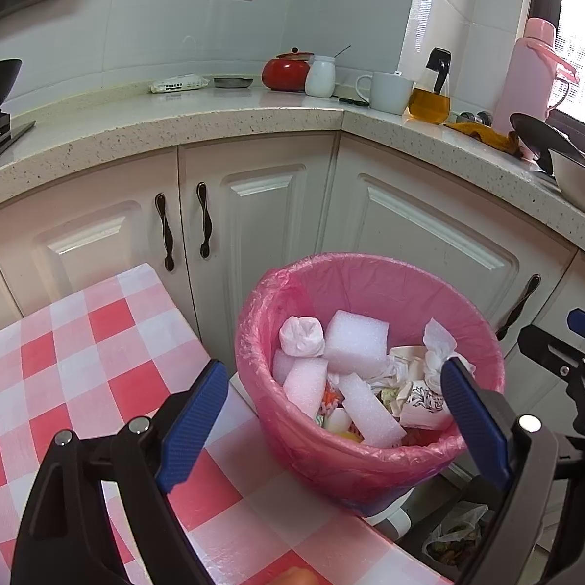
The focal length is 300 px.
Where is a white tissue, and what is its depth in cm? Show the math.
Position in the image: (302, 337)
Opposite edges: (279, 336), (324, 336)
Span in pixels = 324 − 279 = 45 px
Real span ≈ 4.7 cm
Depth = focal length × real span ÷ span in pixels = 300 × 4.7 ÷ 45 = 31.3 cm
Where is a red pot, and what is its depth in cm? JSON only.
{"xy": [285, 72], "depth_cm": 64.7}
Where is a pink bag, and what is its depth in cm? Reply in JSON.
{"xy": [361, 476], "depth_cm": 17.9}
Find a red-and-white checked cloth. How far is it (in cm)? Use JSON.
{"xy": [100, 357], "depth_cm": 24.4}
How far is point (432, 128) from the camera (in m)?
0.489
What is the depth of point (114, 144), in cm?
24.1
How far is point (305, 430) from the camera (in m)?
0.177
